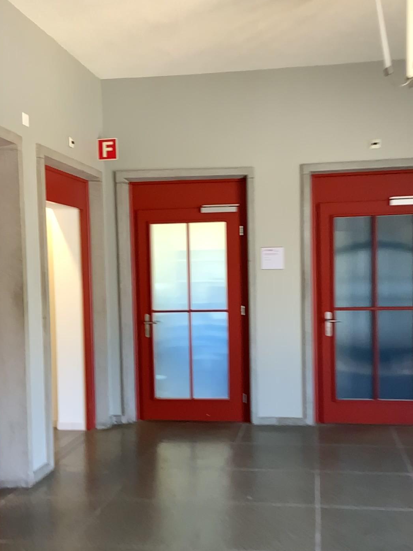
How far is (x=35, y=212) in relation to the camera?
4562 millimetres

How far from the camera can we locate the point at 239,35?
5.04 metres

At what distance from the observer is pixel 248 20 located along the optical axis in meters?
4.71

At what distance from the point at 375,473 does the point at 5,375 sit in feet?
8.84

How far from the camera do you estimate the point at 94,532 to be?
3.59 meters

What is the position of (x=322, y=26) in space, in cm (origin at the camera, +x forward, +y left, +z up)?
(482, -88, 189)

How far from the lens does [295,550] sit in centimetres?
328

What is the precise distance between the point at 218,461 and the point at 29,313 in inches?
70.9

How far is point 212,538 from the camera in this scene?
3465 millimetres

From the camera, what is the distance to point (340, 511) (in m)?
3.76

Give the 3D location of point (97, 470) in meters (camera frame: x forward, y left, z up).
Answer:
(4.70, 0.81, -1.45)

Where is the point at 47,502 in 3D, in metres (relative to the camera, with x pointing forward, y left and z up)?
(4.08, 1.03, -1.47)

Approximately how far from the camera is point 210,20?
4.71 metres

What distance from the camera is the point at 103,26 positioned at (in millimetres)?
4896
